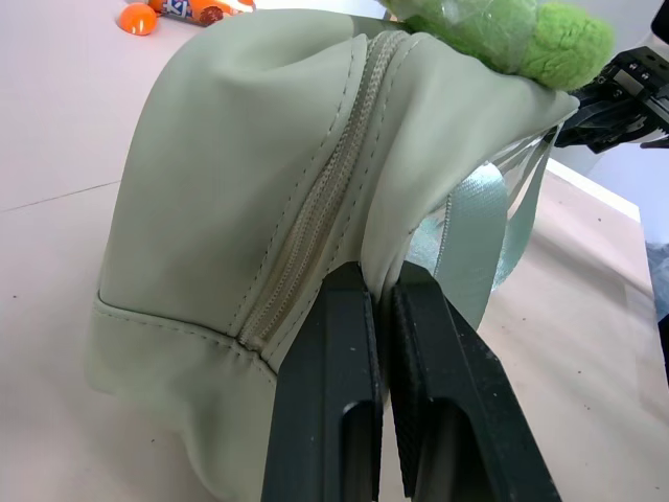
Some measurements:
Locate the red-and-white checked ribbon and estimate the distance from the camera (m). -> not in the image
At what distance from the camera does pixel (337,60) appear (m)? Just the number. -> 0.097
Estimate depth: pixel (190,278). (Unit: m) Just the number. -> 0.110
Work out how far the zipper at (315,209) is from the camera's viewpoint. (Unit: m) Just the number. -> 0.101
